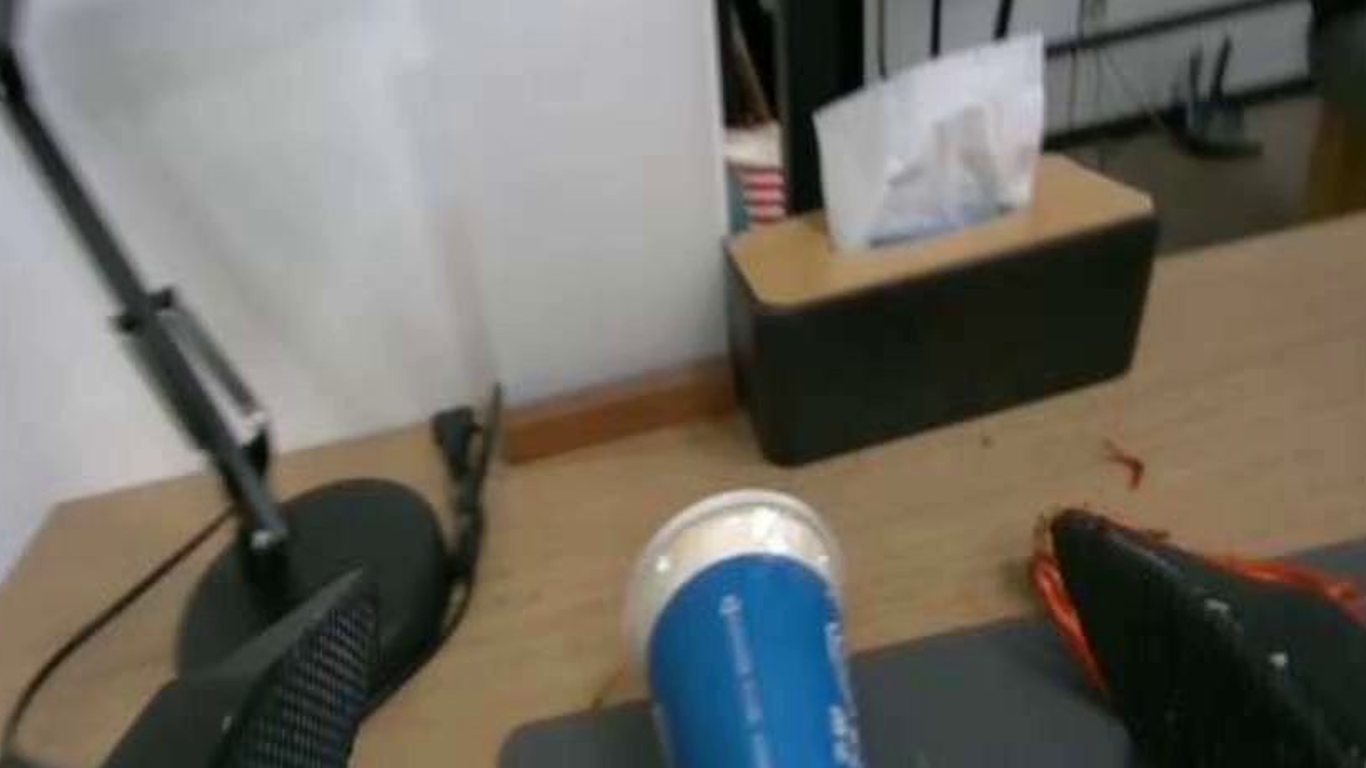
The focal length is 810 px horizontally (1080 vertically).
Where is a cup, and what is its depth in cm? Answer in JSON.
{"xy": [762, 738], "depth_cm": 26.4}
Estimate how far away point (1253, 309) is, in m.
0.52
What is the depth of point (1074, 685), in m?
0.34
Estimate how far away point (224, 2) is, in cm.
44.4
